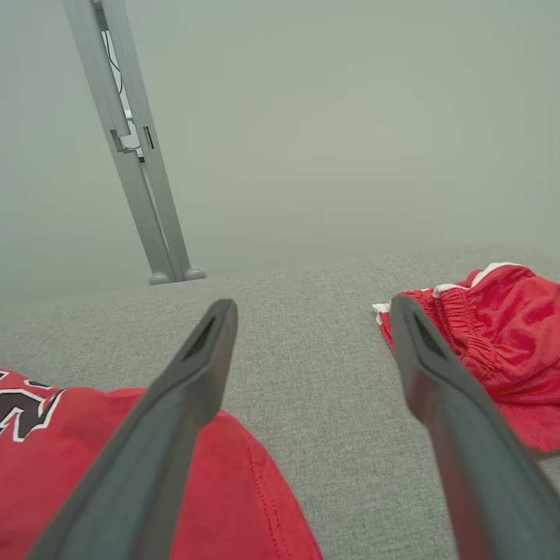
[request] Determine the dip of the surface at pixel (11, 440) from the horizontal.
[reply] 27 deg
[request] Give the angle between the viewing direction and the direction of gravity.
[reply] 60 deg
